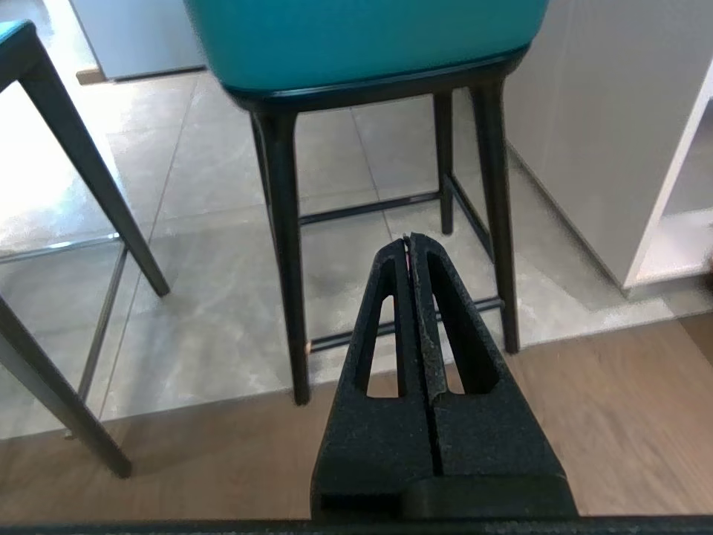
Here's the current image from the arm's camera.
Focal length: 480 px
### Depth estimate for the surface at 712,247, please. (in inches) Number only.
33.6

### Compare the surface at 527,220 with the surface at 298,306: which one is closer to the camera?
surface at 298,306

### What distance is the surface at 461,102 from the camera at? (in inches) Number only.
64.6

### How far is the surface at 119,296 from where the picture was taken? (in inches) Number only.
43.0

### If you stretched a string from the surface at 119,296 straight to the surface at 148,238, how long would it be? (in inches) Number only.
8.2

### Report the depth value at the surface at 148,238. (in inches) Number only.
49.0

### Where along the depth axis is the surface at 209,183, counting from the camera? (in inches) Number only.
55.8

